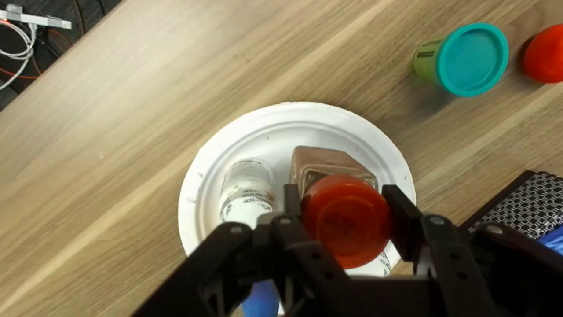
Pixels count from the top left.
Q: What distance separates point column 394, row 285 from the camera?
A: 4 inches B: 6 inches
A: A: 4 inches
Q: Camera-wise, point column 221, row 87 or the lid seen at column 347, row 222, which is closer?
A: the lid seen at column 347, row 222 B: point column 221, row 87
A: A: the lid seen at column 347, row 222
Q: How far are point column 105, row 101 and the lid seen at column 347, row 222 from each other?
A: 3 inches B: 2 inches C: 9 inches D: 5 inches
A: C: 9 inches
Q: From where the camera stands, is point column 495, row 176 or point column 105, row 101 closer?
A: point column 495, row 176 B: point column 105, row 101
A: B: point column 105, row 101
